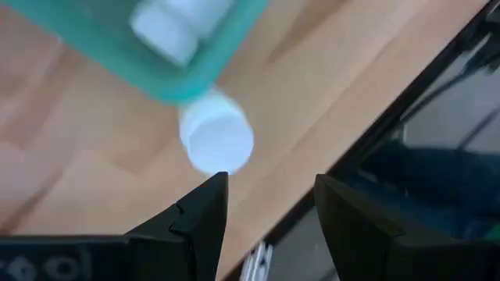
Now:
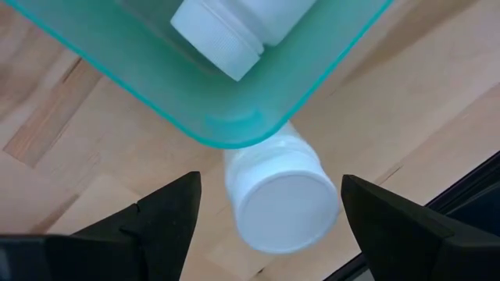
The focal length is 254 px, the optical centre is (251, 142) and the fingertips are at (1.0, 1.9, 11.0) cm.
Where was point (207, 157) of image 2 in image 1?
[168, 127]
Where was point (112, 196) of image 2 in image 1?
[94, 169]
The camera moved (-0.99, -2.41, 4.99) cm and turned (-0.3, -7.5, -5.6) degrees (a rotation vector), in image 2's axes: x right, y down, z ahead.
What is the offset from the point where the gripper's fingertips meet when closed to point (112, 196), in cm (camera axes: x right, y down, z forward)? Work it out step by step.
Same point in image 1: (94, 169)
Lens distortion: small
Without the rotation = (94, 169) rotated by (0.3, 7.5, 5.6) degrees = (135, 153)
Parallax in y = 153 - 196 = -43 px
Pixels from centre = 153 - 142 = 11 px
Depth = (focal length * move down - pixels from centre * move ahead) / parallax = (254 * (-2.41) - 11 * 4.99) / (-43) = (-612.14 - 54.89) / (-43) = -667.03 / (-43) = 15.5 cm
Right of the camera = (x - centre x) * depth / focal length = (112 - 251) * 15.5 / 254 = -8.5 cm
Down from the camera = (y - centre y) * depth / focal length = (196 - 142) * 15.5 / 254 = 3.3 cm
From the fingertips = (right, down, depth) - fingertips = (-8.5, 3.3, 15.5) - (1.0, 1.9, 11.0) = (-9.5, 1.4, 4.5) cm
Is that point where the fingertips would close? no
